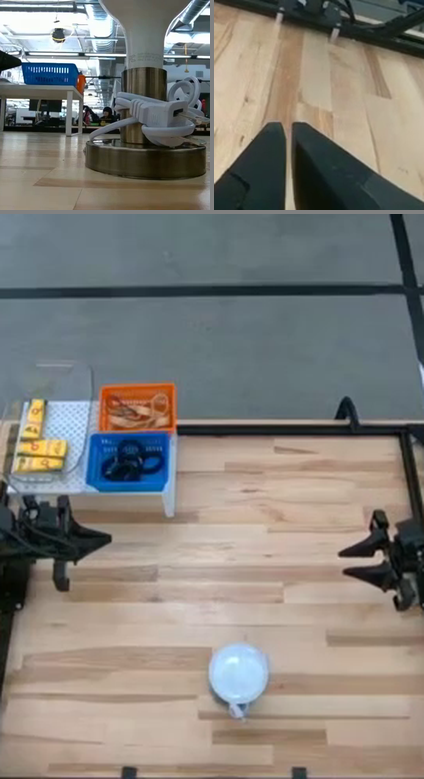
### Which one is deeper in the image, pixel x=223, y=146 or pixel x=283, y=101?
Pixel x=283, y=101

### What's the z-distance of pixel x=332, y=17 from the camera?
0.743 metres

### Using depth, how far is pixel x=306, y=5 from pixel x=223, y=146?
0.437 metres

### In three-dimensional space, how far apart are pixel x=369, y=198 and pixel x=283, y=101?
0.404 metres

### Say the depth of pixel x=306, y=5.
0.729 metres

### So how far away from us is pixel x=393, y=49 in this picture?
0.764 metres

